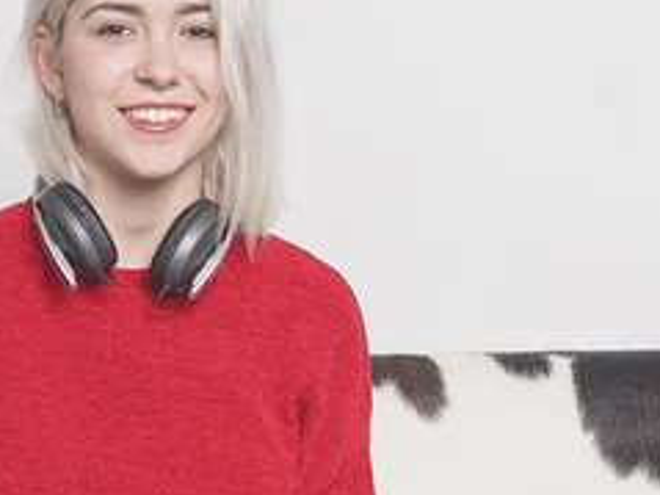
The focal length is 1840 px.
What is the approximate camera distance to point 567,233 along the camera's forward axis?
2.58 m

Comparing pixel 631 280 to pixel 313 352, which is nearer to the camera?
pixel 313 352

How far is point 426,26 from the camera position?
2.55m

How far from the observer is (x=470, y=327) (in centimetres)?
259

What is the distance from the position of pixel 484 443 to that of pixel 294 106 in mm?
620

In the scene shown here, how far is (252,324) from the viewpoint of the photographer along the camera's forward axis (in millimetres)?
1932

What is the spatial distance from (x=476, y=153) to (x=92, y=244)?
88cm

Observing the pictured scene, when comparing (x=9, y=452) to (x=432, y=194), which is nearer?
(x=9, y=452)

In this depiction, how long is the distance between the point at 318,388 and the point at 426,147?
70cm

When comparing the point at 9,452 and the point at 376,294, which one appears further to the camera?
the point at 376,294

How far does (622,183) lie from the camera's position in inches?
102

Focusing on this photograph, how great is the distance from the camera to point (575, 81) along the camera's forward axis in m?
2.57

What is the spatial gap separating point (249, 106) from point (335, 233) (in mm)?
658

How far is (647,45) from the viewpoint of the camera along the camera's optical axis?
2.58m

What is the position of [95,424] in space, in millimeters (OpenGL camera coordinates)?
(-238, -179, -1854)

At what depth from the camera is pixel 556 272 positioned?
259 centimetres

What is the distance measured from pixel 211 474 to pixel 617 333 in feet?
2.97

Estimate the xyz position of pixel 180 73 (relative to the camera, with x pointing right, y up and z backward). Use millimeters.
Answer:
(-148, 173, -1835)

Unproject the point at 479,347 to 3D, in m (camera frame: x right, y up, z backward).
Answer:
(0.21, -0.14, -2.60)

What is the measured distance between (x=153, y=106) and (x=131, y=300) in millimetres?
203

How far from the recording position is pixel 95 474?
6.04 ft
